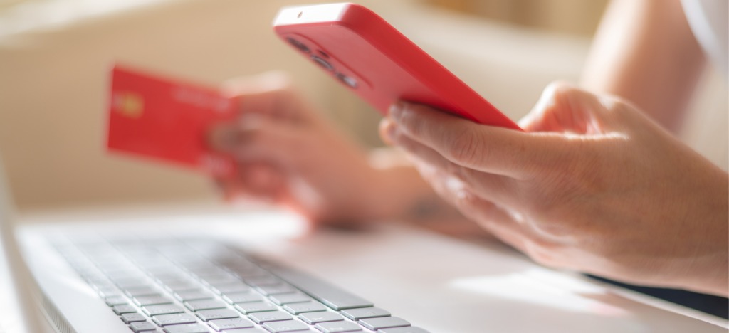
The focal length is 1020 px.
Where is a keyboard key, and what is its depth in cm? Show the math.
Location: (321, 289)
Opposite edges: (267, 267), (370, 306)
Span in the image = sqrt((370 - 267)**2 + (306 - 267)**2) = 110 px
Real span ~ 5.4 cm
Distance = focal length * real span / span in the image = 1020 * 5.4 / 110 = 50.1 cm
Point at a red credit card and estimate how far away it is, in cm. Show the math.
Location: (167, 120)
Opposite edges: (110, 95), (234, 162)
Span in the image = sqrt((234 - 110)**2 + (162 - 95)**2) = 141 px
Real span ~ 8.9 cm
Distance = focal length * real span / span in the image = 1020 * 8.9 / 141 = 64.4 cm
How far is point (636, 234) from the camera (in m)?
0.448
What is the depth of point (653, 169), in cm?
44.4
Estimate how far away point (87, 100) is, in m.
0.824
